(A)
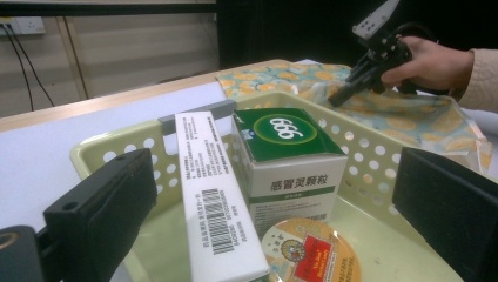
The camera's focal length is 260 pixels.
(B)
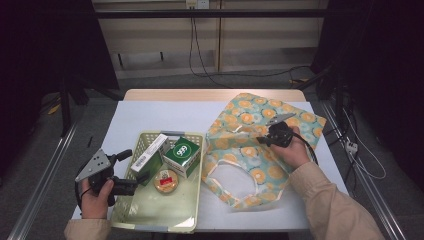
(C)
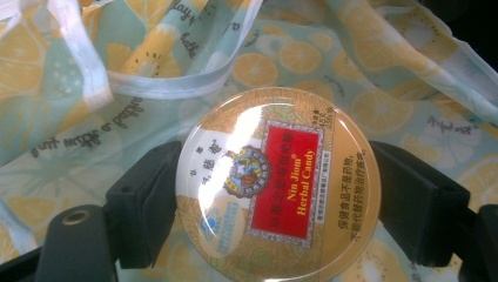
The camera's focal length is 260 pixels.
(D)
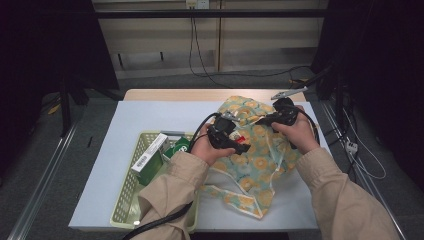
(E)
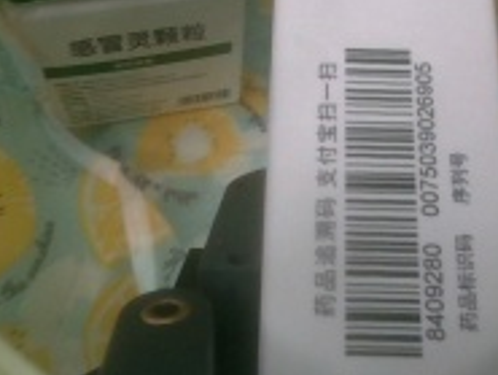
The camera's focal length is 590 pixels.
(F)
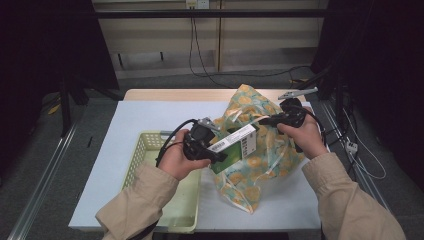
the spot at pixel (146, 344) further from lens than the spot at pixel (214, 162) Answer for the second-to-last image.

nope

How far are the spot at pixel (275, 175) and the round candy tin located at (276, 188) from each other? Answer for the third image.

around 0.4 cm

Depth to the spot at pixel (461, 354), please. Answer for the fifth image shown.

around 6.7 cm

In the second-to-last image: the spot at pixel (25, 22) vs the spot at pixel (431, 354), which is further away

the spot at pixel (25, 22)

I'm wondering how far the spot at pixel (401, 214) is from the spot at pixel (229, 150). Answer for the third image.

around 5.5 cm

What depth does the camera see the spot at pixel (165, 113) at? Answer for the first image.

around 40.0 cm

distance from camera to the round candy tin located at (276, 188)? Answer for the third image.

around 7.5 cm

